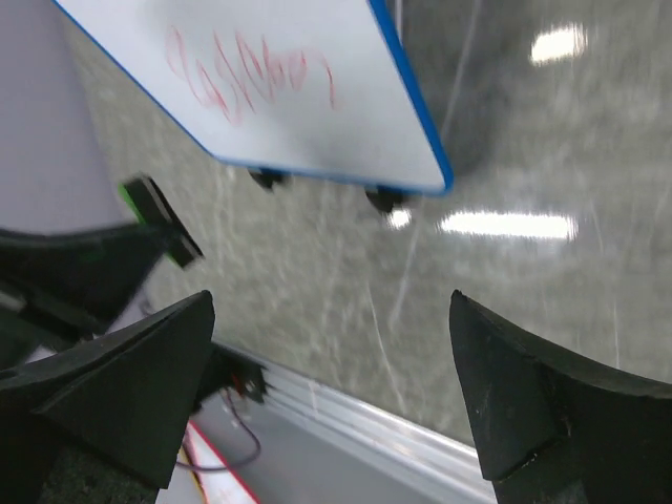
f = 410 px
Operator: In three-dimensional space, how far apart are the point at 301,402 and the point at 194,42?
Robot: Somewhere around 44.8 cm.
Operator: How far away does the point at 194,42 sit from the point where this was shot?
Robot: I'd estimate 27.8 cm.
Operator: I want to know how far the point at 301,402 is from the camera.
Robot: Roughly 55.7 cm.
